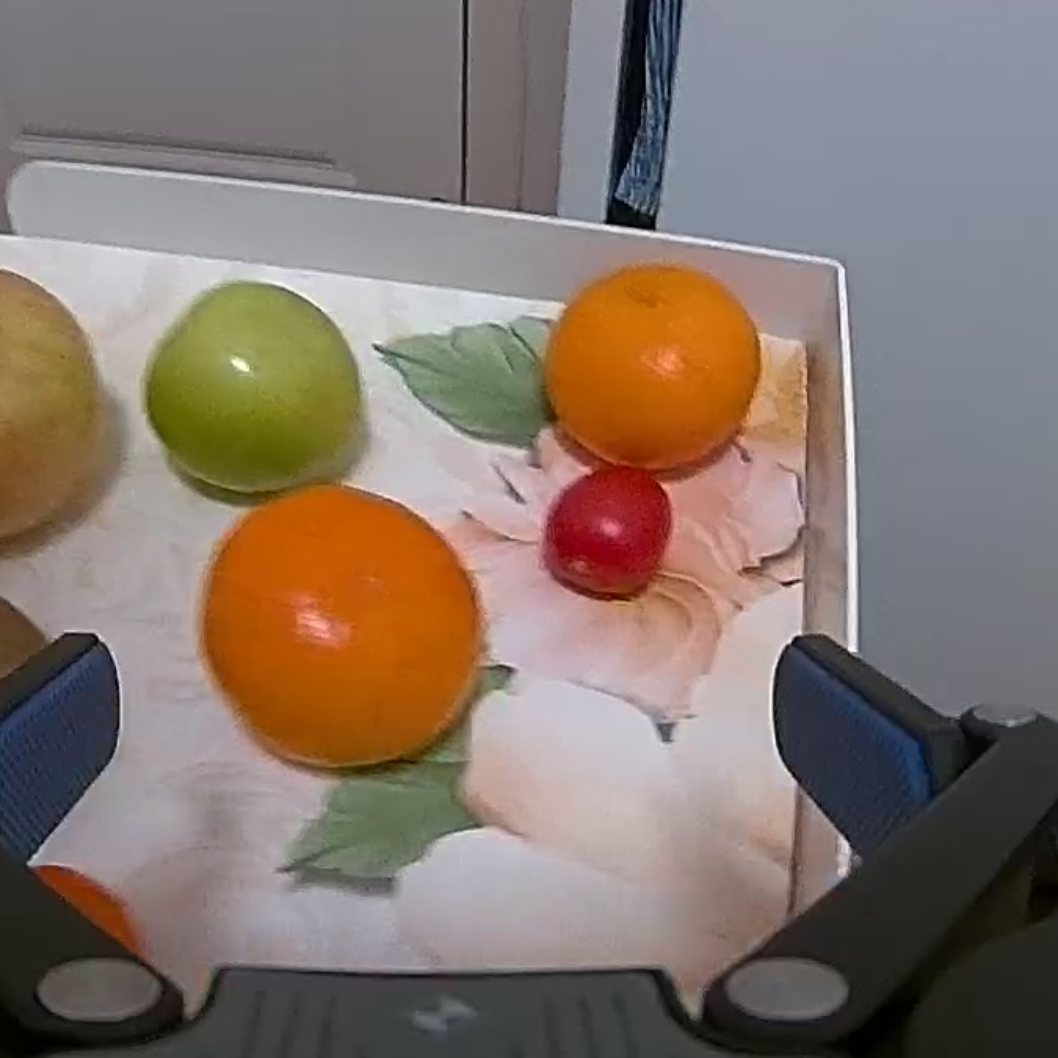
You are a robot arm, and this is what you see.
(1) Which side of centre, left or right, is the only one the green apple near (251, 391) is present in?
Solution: left
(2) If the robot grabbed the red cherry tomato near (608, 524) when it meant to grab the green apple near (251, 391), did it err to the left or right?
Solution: right
